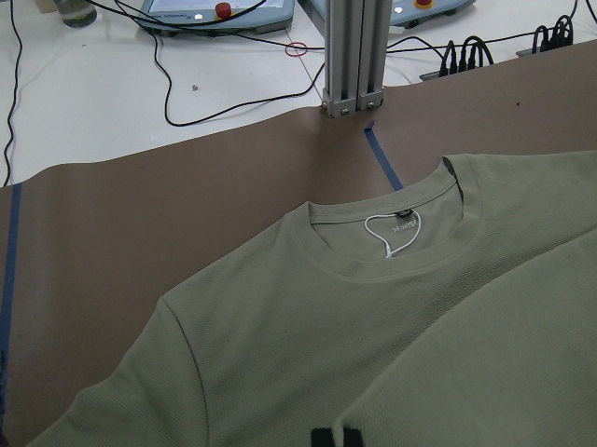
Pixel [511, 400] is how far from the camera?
around 28.8 cm
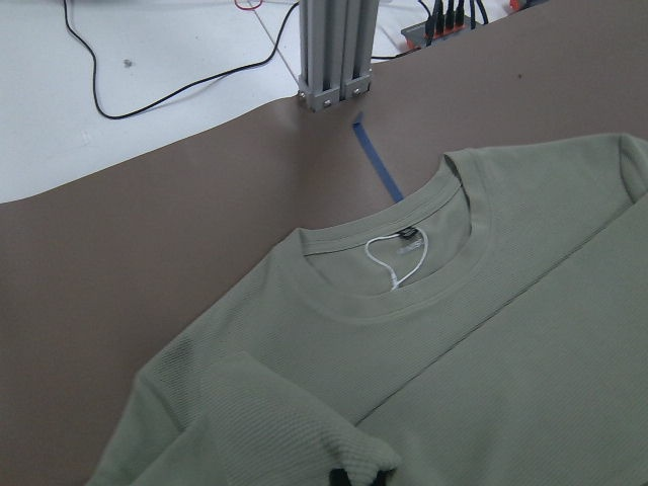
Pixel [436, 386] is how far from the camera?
around 35.9 cm
